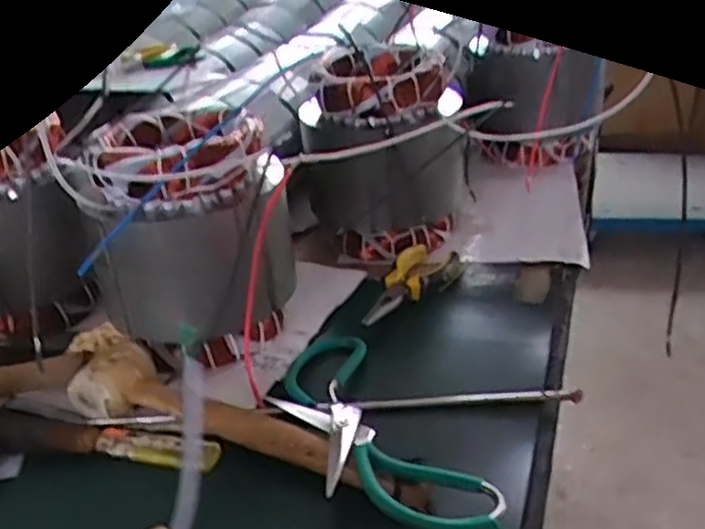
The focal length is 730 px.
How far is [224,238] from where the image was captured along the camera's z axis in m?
0.527

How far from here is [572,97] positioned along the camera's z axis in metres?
0.815

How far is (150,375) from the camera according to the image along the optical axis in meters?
0.541

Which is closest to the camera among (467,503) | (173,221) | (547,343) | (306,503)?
(467,503)

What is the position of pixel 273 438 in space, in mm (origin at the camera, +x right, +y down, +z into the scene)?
(-52, 115, 481)

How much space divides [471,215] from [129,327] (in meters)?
0.412

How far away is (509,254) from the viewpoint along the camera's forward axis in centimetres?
79.4

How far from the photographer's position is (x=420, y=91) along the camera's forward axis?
0.668 m

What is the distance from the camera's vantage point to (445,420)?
50.8cm

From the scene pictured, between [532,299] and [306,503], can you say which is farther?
[532,299]

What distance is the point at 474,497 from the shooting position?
431 millimetres

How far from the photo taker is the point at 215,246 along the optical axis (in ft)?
1.747

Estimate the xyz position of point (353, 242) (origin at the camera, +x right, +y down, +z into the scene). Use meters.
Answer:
(0.001, -0.023, 0.748)

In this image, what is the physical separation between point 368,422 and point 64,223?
0.314 meters

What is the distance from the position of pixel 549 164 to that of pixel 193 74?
1.526ft

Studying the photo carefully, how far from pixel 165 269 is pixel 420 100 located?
0.287 meters

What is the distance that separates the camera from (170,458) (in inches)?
19.61

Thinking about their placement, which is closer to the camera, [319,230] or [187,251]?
[187,251]

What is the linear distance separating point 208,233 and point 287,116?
12.81 inches

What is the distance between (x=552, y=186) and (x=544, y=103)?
0.314 feet

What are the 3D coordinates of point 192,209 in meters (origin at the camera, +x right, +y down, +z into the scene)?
(-0.115, -0.040, 0.524)

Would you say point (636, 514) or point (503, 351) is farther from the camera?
point (636, 514)

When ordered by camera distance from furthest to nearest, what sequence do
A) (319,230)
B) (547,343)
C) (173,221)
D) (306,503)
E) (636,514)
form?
(636,514) > (319,230) > (547,343) > (173,221) > (306,503)
